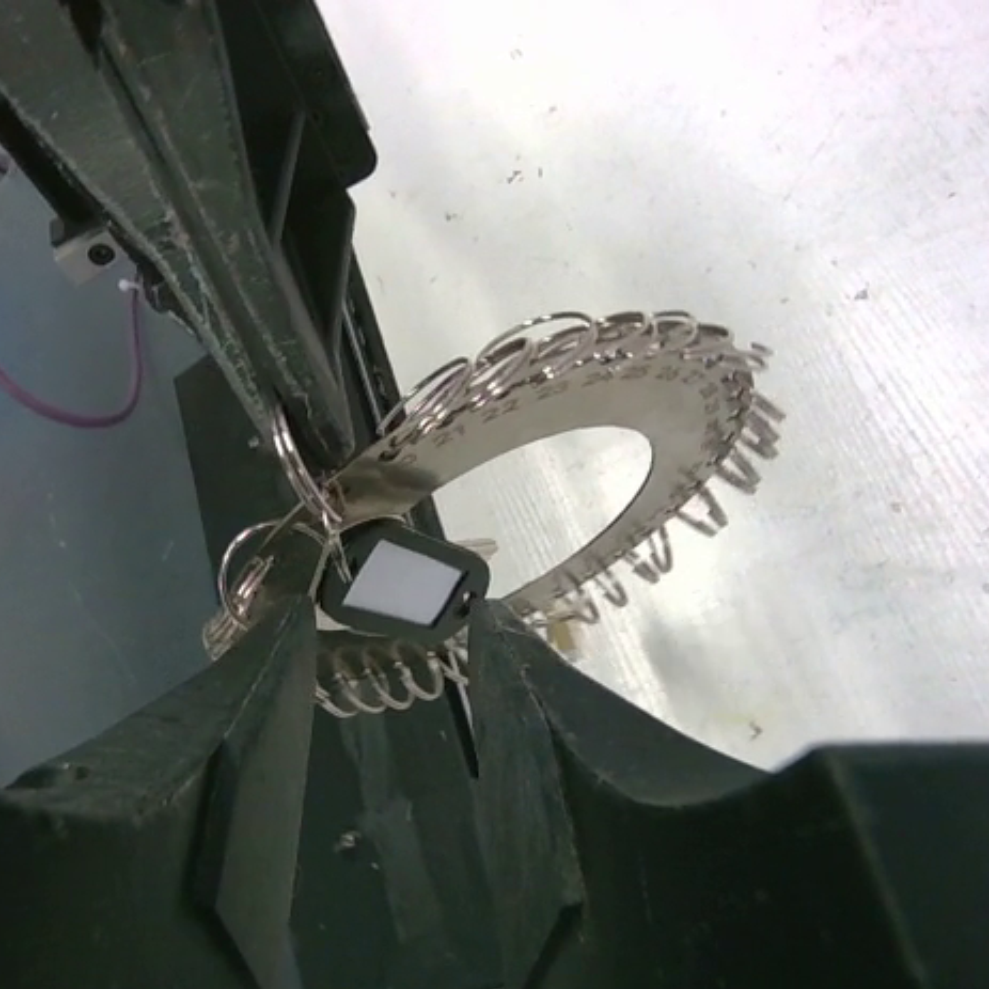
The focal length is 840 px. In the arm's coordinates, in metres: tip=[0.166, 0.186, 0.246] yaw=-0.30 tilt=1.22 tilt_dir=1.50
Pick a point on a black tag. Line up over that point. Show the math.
Black tag: pixel (413, 586)
Going straight down, the gripper lands at: (426, 625)
Offset right in the image ≈ 0.000 m
Offset up in the image ≈ 0.007 m
Image right, in the arm's axes = (cos(yaw), sin(yaw)) = (cos(-0.30), sin(-0.30)) = (0.955, -0.296)
Image up, in the arm's axes = (-sin(yaw), cos(yaw)) = (0.296, 0.955)
Move = offset right × image right + offset up × image up = 0.000 × (0.955, -0.296) + 0.007 × (0.296, 0.955) = (0.002, 0.007) m
Goal = tip + move = (0.166, 0.186) + (0.002, 0.007) = (0.168, 0.193) m
Distance to move = √(0.002² + 0.007²) = 0.007 m
Lined up already (within 0.02 m)? 0.007 < 0.02, so yes
